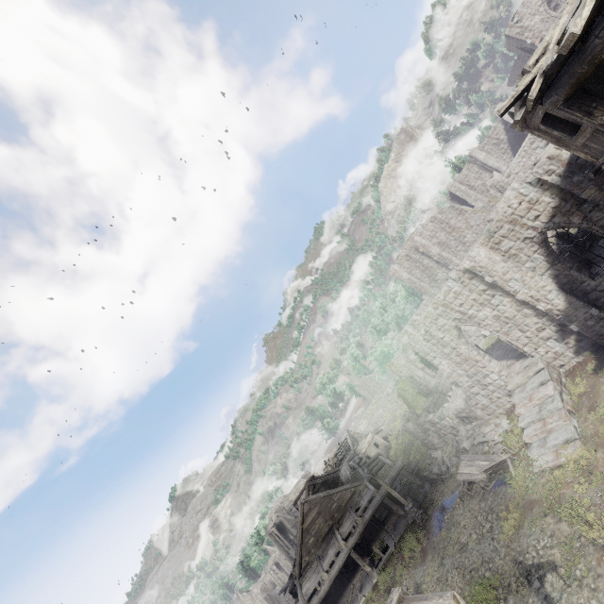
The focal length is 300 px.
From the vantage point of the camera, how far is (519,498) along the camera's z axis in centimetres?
1359

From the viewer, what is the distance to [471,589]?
12227mm

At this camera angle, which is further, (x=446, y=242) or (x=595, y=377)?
(x=446, y=242)

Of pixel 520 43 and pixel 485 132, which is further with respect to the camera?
pixel 485 132

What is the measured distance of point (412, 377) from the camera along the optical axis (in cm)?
2753

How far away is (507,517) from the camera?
44.0 feet

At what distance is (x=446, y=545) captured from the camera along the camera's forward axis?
16094mm

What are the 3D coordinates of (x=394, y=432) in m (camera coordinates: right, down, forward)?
(14.91, 20.96, 48.44)

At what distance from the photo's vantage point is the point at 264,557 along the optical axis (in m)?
72.9

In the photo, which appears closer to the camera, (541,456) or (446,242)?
(541,456)

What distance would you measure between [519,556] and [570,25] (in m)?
16.3

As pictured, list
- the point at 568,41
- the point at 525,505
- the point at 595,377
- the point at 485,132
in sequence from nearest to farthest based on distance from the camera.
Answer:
the point at 568,41 → the point at 525,505 → the point at 595,377 → the point at 485,132

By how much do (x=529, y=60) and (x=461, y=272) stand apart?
417 inches

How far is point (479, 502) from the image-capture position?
15922 millimetres

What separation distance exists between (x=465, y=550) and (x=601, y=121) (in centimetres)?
1786

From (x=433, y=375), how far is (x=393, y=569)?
15.1 meters

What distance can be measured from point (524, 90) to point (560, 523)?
14272 millimetres

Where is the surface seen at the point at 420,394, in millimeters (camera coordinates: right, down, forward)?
(13126, 10302, 33469)

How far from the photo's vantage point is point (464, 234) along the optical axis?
112 feet

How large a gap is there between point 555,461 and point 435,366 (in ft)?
62.4

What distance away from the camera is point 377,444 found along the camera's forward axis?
47375 millimetres

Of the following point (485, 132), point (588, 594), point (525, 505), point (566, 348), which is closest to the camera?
point (588, 594)

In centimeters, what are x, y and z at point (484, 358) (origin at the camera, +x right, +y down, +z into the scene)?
(1106, 340, 1830)
